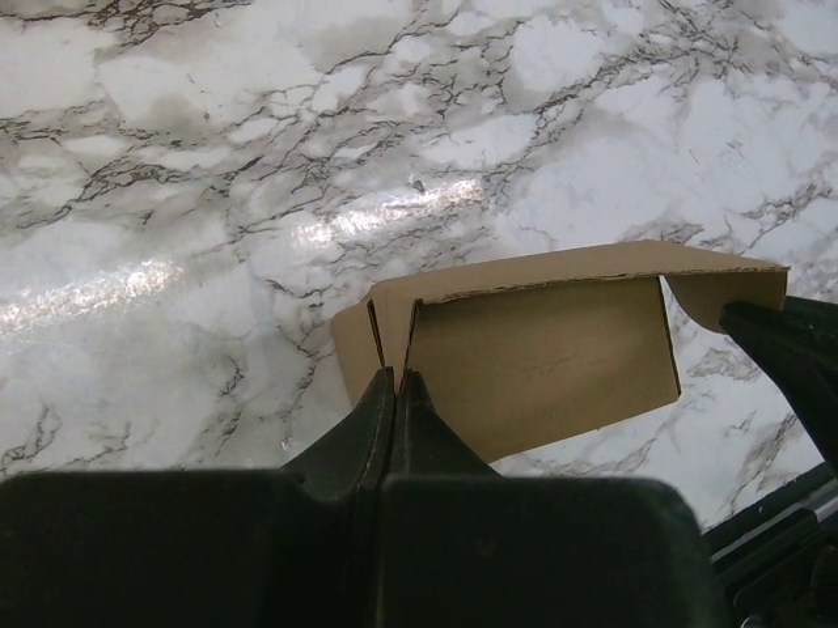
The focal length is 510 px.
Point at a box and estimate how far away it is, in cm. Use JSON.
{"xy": [537, 349], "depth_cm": 17.2}
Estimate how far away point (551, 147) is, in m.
0.30
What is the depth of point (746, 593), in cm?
36.3
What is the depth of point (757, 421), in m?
0.37
